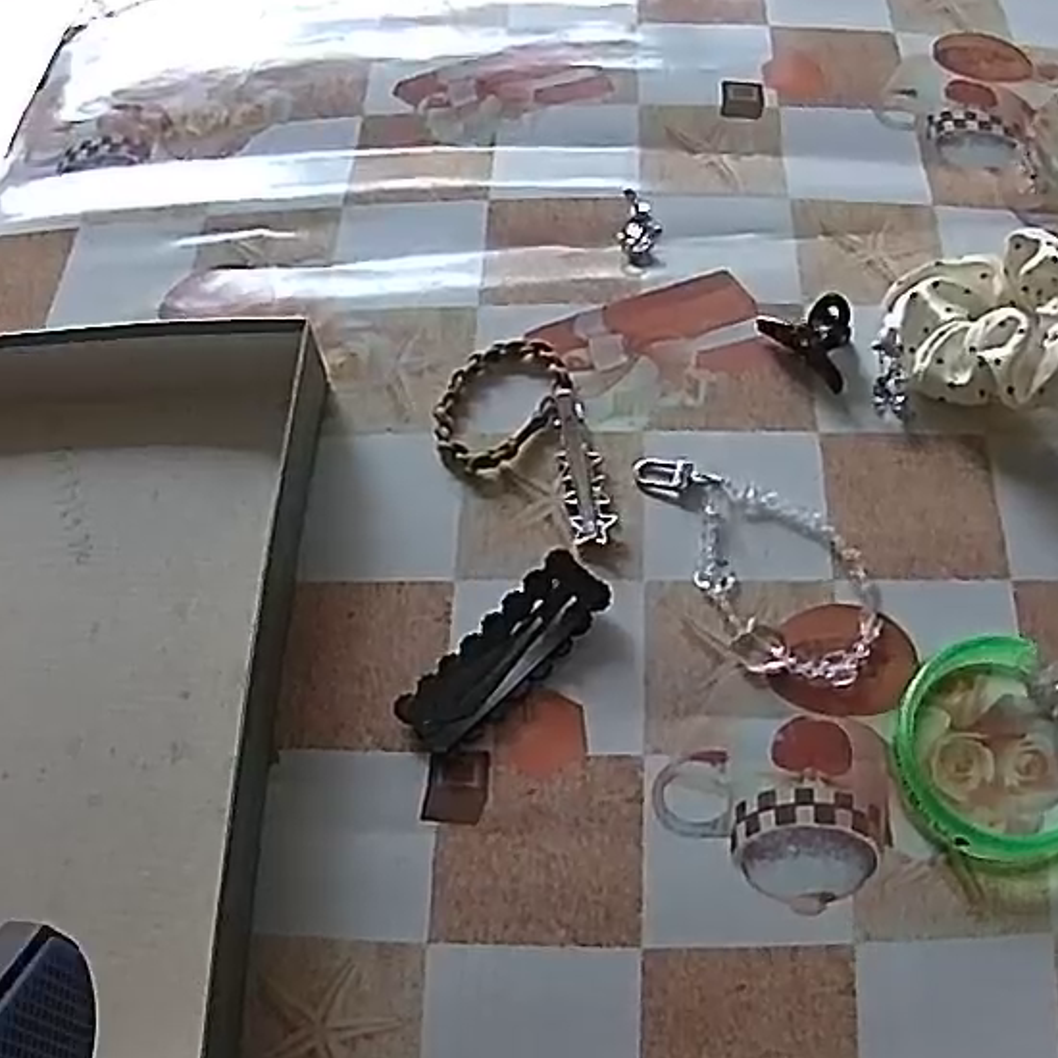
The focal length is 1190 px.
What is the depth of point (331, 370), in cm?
46.5
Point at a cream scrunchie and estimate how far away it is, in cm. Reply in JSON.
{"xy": [1024, 324], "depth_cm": 40.9}
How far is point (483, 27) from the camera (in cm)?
55.9
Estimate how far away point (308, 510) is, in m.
0.433
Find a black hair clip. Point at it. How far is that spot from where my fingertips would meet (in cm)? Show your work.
Where the fingertips would meet: at (581, 903), depth ≈ 13.1 cm
Black hair clip: at (564, 593), depth ≈ 40.2 cm
Forward = object depth - fingertip depth = 40.2 - 13.1 = 27.1 cm
Right of the fingertips ≈ -0.6 cm
Down from the fingertips ≈ -3.5 cm
Straight-line distance = √(forward² + right² + down²) = √(27.1² + (-0.6)² + (-3.5)²) = 27.3 cm
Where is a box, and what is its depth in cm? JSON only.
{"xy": [18, 672], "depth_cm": 40.1}
